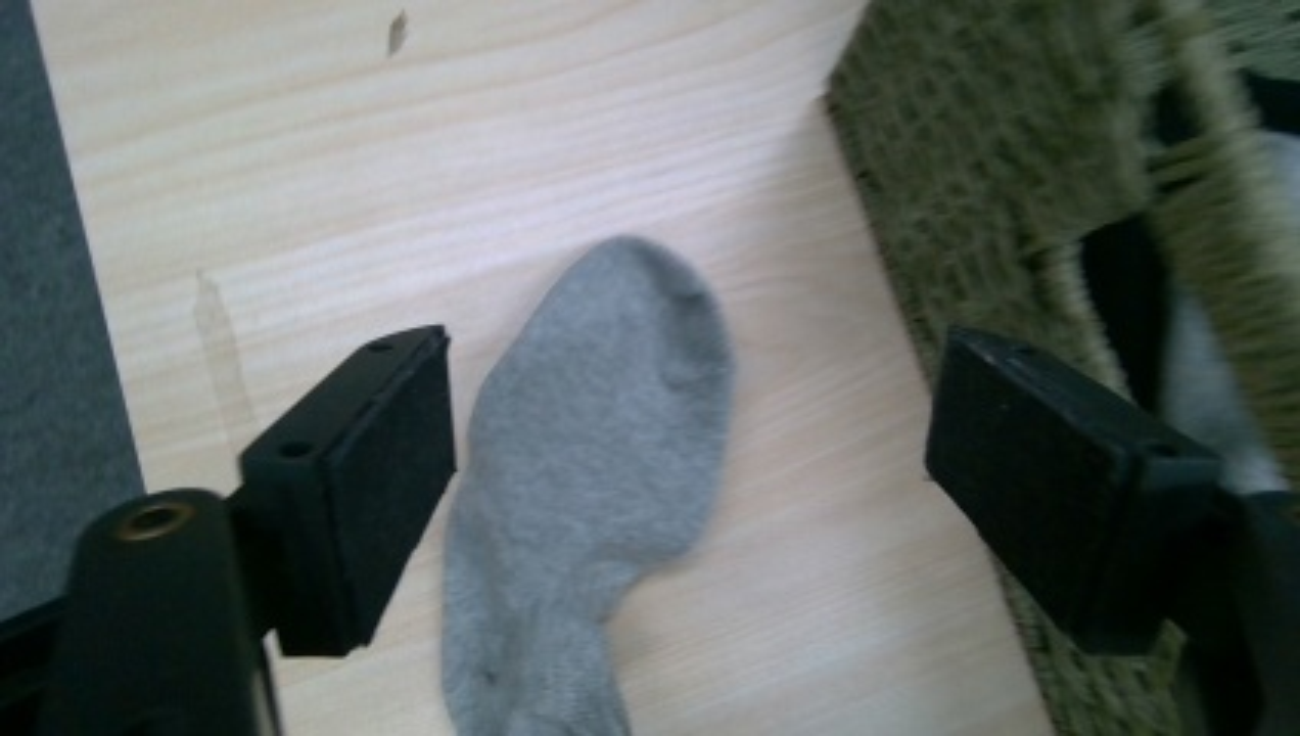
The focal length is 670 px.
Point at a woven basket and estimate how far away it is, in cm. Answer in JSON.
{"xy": [991, 99], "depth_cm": 15.5}
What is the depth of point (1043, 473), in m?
0.080
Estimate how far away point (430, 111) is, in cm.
22.4
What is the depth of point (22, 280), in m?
0.833
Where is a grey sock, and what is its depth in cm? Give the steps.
Pixel: (602, 409)
Edge pixels: (470, 469), (704, 521)
Span in pixels = sqrt((704 - 470)^2 + (521 - 469)^2) = 240 px
Actual span ≈ 7.4 cm
Distance = focal length * actual span / span in pixels = 670 * 7.4 / 240 = 20.7 cm
